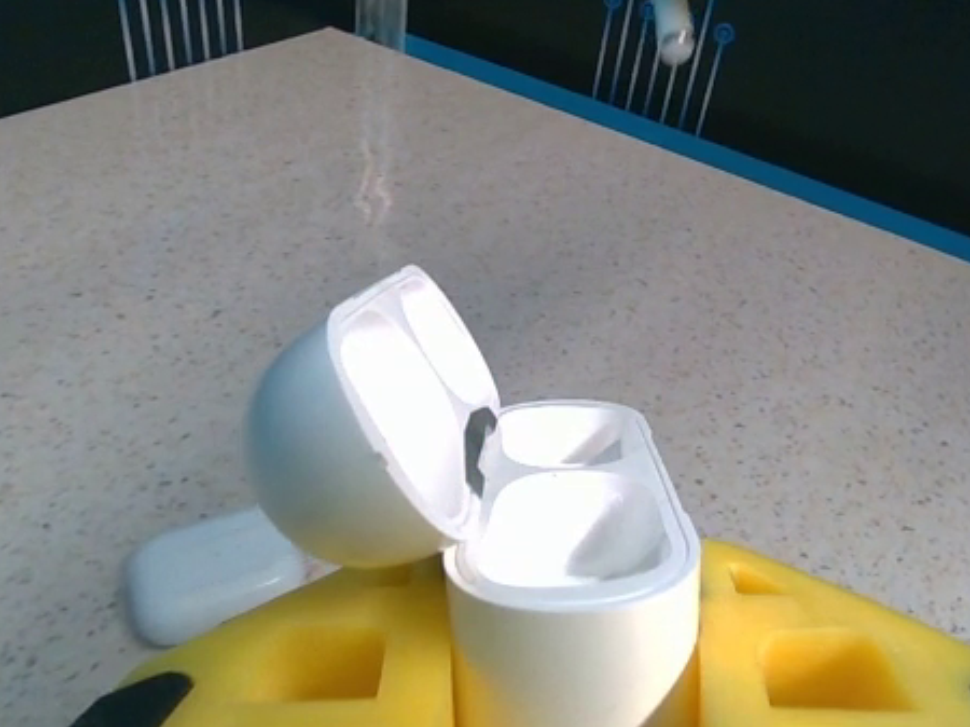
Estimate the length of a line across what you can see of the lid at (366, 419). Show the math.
Physical span ≈ 1.9 cm
Edge pixels: (316, 329), (438, 550)
Apparent span = sqrt((438 - 316)^2 + (550 - 329)^2) = 252 px
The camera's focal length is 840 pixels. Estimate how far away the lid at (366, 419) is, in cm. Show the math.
Distance from the camera = focal length * physical span / apparent span = 840 * 1.9 / 252 = 6.3 cm
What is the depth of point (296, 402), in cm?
6.0
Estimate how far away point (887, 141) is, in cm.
68.7
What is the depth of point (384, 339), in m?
0.07
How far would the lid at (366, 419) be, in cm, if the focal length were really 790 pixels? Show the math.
Distance from the camera = focal length * physical span / apparent span = 790 * 1.9 / 252 = 6.0 cm
